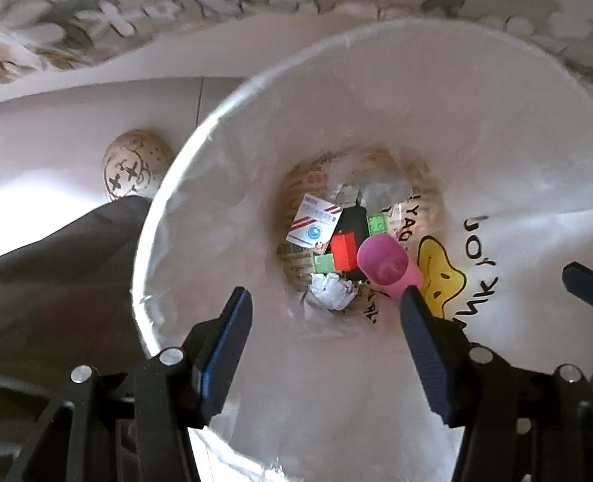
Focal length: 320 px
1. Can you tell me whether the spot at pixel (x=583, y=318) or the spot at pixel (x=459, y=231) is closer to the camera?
Pretty sure it's the spot at pixel (x=583, y=318).
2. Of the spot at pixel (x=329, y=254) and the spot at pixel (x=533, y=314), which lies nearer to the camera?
The spot at pixel (x=533, y=314), it seems.
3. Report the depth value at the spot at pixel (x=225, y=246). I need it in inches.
Estimated at 7.8in.
